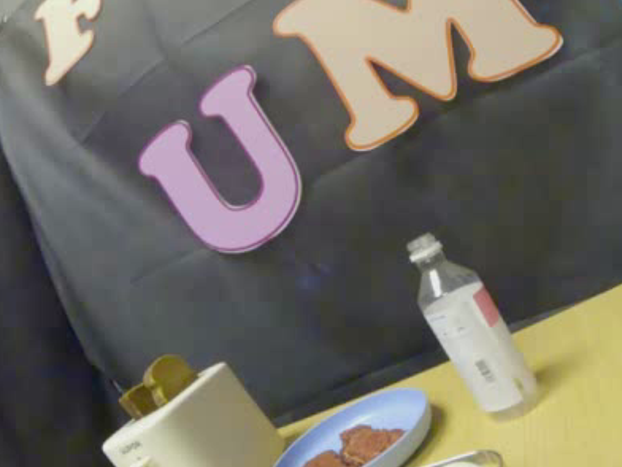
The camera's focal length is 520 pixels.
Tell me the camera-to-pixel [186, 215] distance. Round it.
37 inches.
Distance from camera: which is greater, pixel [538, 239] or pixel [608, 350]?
Pixel [538, 239].
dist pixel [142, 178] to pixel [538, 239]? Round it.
29 inches.
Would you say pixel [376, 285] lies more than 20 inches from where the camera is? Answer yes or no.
Yes.
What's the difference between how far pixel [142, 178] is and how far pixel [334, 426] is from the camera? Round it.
15 inches.
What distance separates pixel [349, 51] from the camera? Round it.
31 inches.
